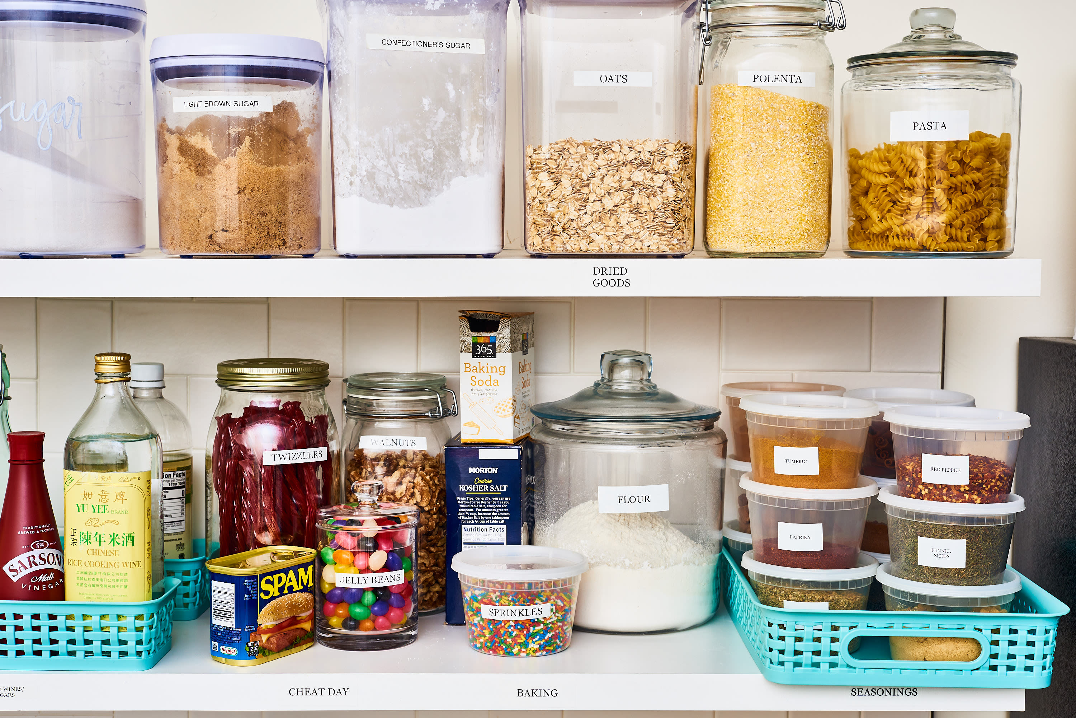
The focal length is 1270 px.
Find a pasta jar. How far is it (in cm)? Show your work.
Pixel: (932, 145)
Opposite edges: (930, 255), (936, 8)
Apparent size = √((936 − 930)² + (255 − 8)²) = 247 px
Real size ≈ 21.5 cm
Depth = focal length × real size / apparent size = 1270 × 21.5 / 247 = 110.5 cm
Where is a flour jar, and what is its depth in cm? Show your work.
Pixel: (632, 498)
Opposite edges: (606, 352), (657, 630)
Apparent size = √((657 − 606)² + (630 − 352)²) = 283 px
Real size ≈ 26.4 cm
Depth = focal length × real size / apparent size = 1270 × 26.4 / 283 = 118.5 cm
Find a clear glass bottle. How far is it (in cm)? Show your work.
Pixel: (113, 494)
Opposite edges: (111, 352), (113, 600)
Apparent size = √((113 − 111)² + (600 − 352)²) = 248 px
Real size ≈ 21.5 cm
Depth = focal length × real size / apparent size = 1270 × 21.5 / 248 = 110.1 cm
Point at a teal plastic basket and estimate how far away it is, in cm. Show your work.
Pixel: (873, 662)
Opposite edges: (737, 630), (1053, 649)
Apparent size = √((1053 − 737)² + (649 − 630)²) = 317 px
Real size ≈ 27.0 cm
Depth = focal length × real size / apparent size = 1270 × 27.0 / 317 = 108.2 cm
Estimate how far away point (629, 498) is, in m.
1.16
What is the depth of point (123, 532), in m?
1.10
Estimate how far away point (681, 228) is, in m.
1.11
